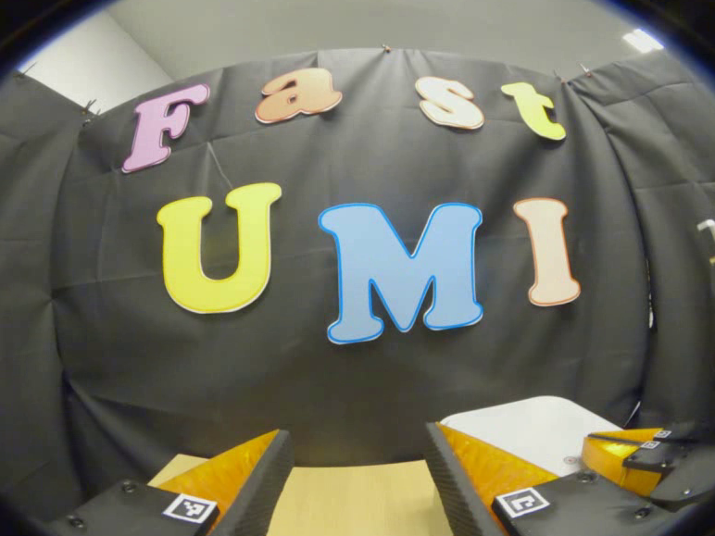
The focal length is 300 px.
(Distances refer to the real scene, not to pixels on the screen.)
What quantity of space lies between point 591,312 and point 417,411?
62.3 cm

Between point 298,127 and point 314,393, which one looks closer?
point 314,393

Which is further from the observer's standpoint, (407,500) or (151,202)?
(151,202)

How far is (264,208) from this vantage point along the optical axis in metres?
0.685

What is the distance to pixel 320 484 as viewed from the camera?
0.512 meters

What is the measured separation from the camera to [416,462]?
1.923 feet

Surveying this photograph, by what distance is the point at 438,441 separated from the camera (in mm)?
109

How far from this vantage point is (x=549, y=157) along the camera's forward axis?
0.756 metres

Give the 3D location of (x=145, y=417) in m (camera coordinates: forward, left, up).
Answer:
(0.588, 0.616, -0.472)

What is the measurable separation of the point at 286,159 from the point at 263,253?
0.946ft

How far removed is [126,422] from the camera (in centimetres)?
57.9

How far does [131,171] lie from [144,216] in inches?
8.69

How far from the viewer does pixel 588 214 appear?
73.4 centimetres

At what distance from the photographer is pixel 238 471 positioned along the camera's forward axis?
0.081m

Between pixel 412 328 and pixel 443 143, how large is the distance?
1.875 feet

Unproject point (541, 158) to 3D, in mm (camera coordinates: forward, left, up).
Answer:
(752, -577, 408)

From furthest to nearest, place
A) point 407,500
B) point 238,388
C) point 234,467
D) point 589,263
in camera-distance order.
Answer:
point 589,263, point 238,388, point 407,500, point 234,467

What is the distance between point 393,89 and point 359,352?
86.6 centimetres

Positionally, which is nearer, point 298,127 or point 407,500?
point 407,500

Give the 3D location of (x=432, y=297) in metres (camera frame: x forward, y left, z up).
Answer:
(0.671, -0.174, -0.076)

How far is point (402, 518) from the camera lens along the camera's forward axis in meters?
0.367

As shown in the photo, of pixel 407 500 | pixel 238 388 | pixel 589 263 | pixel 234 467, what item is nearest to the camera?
pixel 234 467

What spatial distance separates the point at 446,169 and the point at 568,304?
21.37 inches
